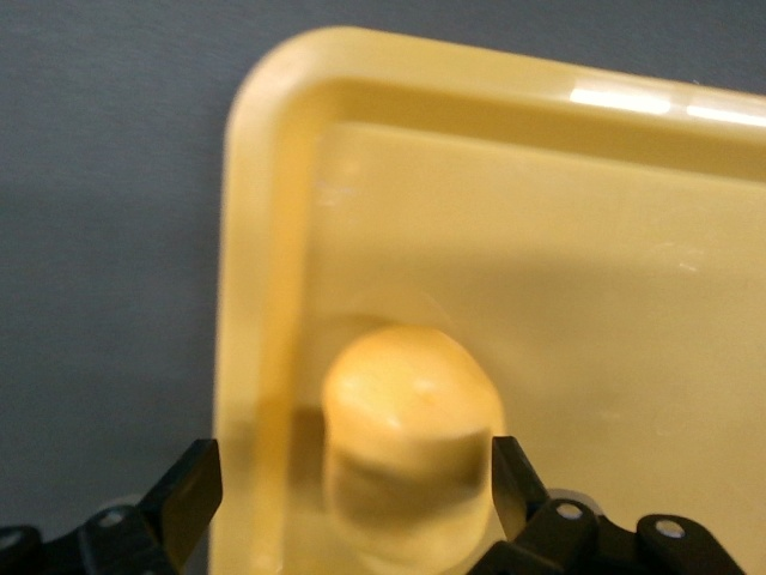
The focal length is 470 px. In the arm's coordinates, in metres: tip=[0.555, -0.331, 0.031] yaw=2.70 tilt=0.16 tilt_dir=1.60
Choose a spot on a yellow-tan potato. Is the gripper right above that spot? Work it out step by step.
Yellow-tan potato: pixel (407, 449)
Spot straight below the gripper: (357, 468)
Error right in the picture ≈ 0.016 m
Error up in the picture ≈ 0.016 m
Picture right, in the arm's axes = (cos(yaw), sin(yaw)) = (cos(2.70), sin(2.70)) = (-0.904, 0.427)
Picture up, in the arm's axes = (-sin(yaw), cos(yaw)) = (-0.427, -0.904)
Move = error right × picture right + error up × picture up = 0.016 × (-0.904, 0.427) + 0.016 × (-0.427, -0.904) = (-0.021, -0.008) m
New position = tip + move = (0.555, -0.331) + (-0.021, -0.008) = (0.534, -0.339) m
Distance to move = √((-0.021)² + (-0.008)²) = 0.022 m
Lined up (within 0.02 m)? 0.022 ≥ 0.02, so no
